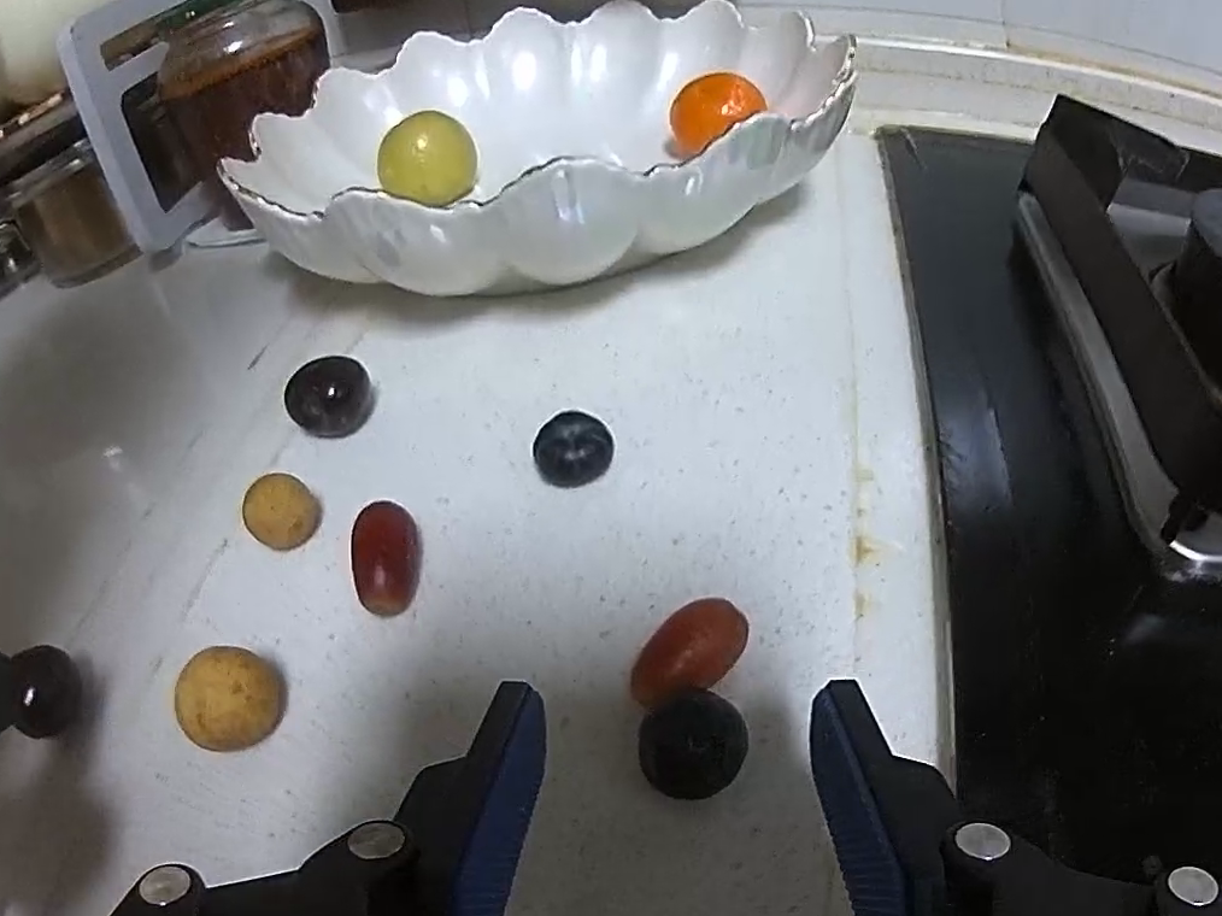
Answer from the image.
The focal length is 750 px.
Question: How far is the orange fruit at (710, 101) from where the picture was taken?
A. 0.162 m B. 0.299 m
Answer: B.

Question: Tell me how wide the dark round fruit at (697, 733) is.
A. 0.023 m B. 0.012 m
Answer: A.

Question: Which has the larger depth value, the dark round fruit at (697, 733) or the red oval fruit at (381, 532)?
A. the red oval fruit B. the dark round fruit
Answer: A.

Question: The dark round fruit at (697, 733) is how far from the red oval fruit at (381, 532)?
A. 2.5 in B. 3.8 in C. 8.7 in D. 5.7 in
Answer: B.

